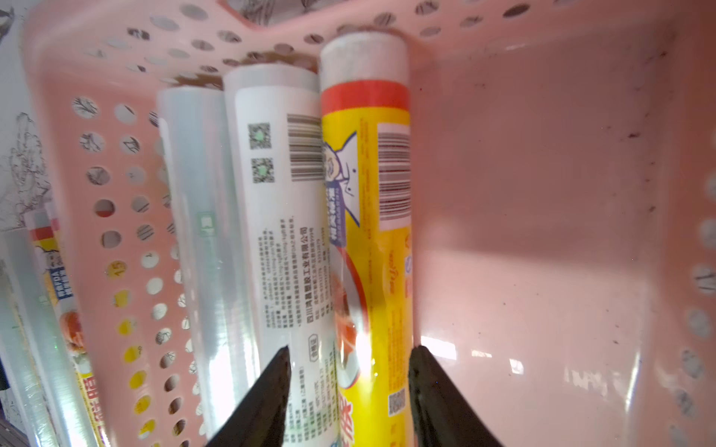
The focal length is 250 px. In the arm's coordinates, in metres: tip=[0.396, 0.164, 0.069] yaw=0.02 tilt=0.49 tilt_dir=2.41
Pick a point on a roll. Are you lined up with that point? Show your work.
Roll: at (364, 59)
Going straight down, the gripper lands at: (366, 338)
Gap right in the picture: about -0.003 m
Gap up in the picture: about 0.106 m
Picture right, in the arm's axes = (cos(yaw), sin(yaw)) = (cos(0.02), sin(0.02)) = (1.000, 0.020)
Picture up, in the arm's axes = (-sin(yaw), cos(yaw)) = (-0.020, 1.000)
Move = gap right * picture right + gap up * picture up = -0.003 * (1.000, 0.020) + 0.106 * (-0.020, 1.000) = (-0.005, 0.106) m
New position = tip + move = (0.396, 0.164) + (-0.005, 0.106) = (0.391, 0.270) m
Length of the move = sqrt((-0.005)^2 + 0.106^2) = 0.106 m
Lined up (within 0.02 m)? 0.106 >= 0.02, so no
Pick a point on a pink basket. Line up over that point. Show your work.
Pink basket: at (565, 97)
Going straight down, the gripper lands at: (366, 338)
Gap right in the picture: about 0.074 m
Gap up in the picture: about 0.098 m
Picture right, in the arm's axes = (cos(yaw), sin(yaw)) = (cos(0.02), sin(0.02)) = (1.000, 0.020)
Picture up, in the arm's axes = (-sin(yaw), cos(yaw)) = (-0.020, 1.000)
Move = gap right * picture right + gap up * picture up = 0.074 * (1.000, 0.020) + 0.098 * (-0.020, 1.000) = (0.072, 0.099) m
New position = tip + move = (0.396, 0.164) + (0.072, 0.099) = (0.468, 0.263) m
Length of the move = sqrt(0.072^2 + 0.099^2) = 0.122 m
Lined up before moving (within 0.02 m)? 0.122 >= 0.02, so no
